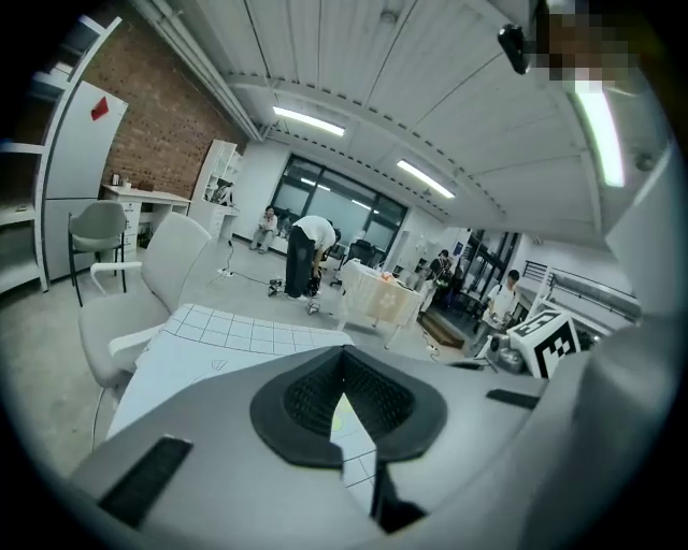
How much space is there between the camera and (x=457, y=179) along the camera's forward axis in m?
2.054

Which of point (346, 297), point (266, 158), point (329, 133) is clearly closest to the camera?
point (346, 297)

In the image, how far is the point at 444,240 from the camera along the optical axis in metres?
4.298

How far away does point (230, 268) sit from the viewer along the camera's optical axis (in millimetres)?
2108

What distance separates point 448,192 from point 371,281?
2.254 m

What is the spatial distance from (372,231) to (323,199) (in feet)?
5.151

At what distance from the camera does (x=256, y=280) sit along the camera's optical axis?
84.26 inches

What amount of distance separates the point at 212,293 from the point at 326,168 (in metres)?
3.807

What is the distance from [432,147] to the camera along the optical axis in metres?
1.881

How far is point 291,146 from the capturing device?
10.694 ft

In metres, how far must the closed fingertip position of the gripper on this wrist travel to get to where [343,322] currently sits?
1.589

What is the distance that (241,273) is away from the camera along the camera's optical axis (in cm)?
213.2

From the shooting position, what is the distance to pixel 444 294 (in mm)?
4372

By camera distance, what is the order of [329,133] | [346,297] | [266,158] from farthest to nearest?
[266,158] → [329,133] → [346,297]

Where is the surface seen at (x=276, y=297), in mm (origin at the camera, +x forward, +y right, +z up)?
(2000, -842, -362)

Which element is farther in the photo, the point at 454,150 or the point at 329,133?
the point at 329,133

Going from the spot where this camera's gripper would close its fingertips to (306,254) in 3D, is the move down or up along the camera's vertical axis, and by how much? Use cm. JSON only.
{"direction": "up", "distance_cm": 22.9}

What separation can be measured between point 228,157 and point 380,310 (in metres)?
3.451

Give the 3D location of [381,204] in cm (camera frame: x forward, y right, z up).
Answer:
(416.1, 106.9, 176.2)

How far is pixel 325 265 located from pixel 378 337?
2460 millimetres

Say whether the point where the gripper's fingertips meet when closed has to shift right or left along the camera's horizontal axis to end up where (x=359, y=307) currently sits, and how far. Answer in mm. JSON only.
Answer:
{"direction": "right", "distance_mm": 170}

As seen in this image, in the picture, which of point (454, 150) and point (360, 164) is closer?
point (454, 150)

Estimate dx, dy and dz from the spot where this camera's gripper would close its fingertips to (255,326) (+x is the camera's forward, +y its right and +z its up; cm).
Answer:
(36.9, -29.2, -13.4)

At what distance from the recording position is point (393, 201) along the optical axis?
4.177 meters

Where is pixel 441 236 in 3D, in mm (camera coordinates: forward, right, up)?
(4260, 2915, 951)

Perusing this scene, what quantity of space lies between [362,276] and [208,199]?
3172mm
